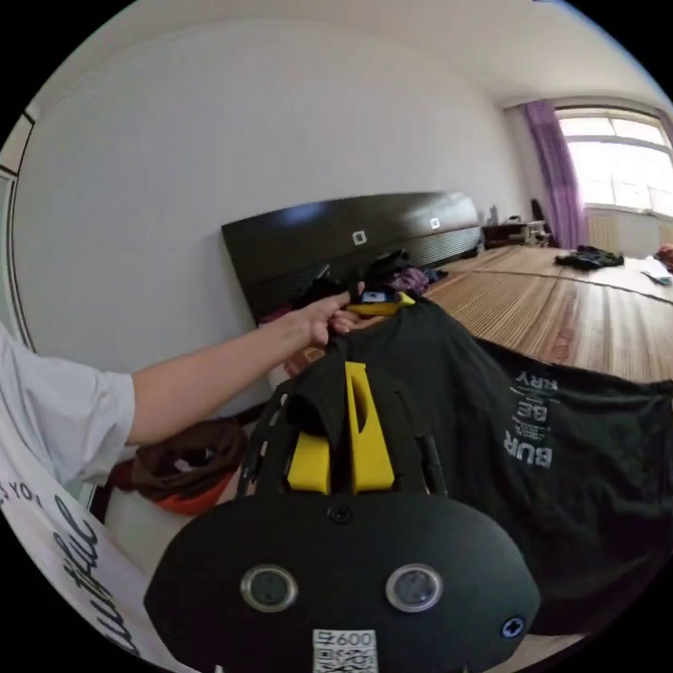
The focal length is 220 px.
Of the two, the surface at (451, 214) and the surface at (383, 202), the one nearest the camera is the surface at (383, 202).
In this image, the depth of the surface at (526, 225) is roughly one hundred seventy-five centimetres.
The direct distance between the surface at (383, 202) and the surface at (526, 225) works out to one hundred eighty-one centimetres.
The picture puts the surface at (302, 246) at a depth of one hundred thirty centimetres.
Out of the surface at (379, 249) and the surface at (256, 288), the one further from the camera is the surface at (379, 249).
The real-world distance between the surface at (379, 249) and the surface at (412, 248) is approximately thirty-three centimetres.
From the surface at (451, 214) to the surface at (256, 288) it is one hundred ninety-three centimetres.
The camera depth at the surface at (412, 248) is one hundred sixty-five centimetres.
